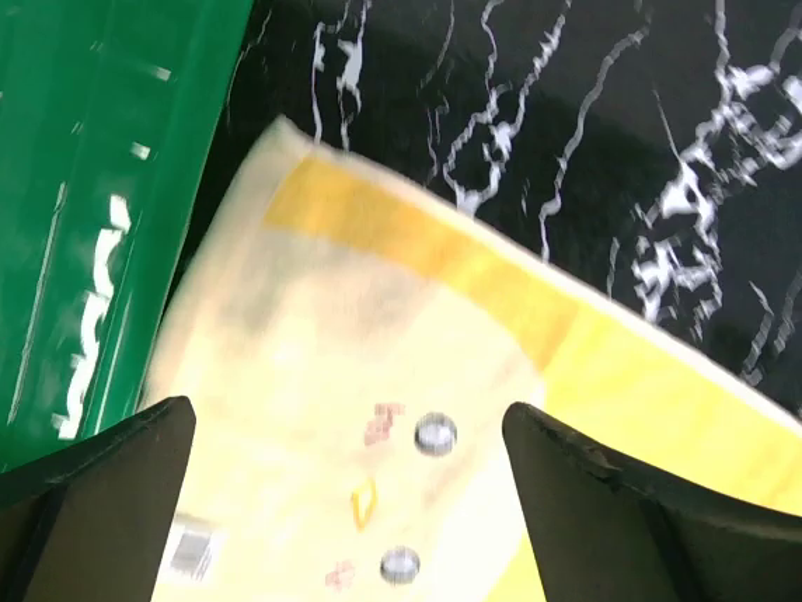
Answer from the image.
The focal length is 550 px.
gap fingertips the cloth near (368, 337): 86 mm.
